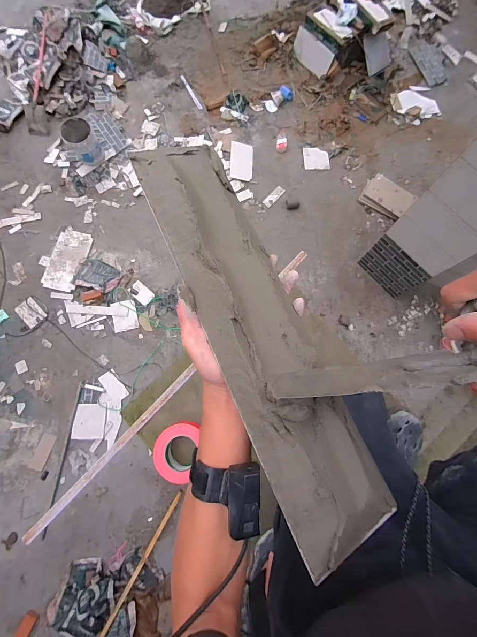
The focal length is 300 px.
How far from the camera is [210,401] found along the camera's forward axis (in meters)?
0.355

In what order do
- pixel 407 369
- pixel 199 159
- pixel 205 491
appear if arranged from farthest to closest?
1. pixel 199 159
2. pixel 205 491
3. pixel 407 369

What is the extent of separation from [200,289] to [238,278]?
0.049 m

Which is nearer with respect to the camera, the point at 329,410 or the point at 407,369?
the point at 407,369

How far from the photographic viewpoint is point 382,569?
0.427m

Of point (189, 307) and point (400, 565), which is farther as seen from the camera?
point (400, 565)

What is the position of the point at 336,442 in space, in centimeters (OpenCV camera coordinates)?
(10.6, 13.3, 32.3)

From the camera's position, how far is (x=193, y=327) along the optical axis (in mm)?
343

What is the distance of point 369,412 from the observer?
62.0 centimetres

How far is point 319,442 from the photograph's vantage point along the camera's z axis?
1.034 ft

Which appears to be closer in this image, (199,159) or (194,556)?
(194,556)

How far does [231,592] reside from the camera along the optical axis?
0.337 metres

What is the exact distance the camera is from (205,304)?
34.7 cm

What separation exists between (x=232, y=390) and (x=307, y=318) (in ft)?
1.876

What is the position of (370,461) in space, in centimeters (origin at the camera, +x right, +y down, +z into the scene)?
(14.9, 16.0, 33.7)

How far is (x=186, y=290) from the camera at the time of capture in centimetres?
34.3

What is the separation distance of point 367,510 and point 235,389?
18.2 centimetres

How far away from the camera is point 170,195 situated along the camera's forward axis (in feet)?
1.210

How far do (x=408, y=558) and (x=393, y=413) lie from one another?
1.153 feet

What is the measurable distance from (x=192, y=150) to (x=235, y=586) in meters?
0.529

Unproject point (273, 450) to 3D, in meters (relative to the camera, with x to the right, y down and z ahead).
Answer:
(0.036, 0.133, 0.307)

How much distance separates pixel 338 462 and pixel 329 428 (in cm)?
3.4

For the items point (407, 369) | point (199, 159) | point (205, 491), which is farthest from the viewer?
point (199, 159)
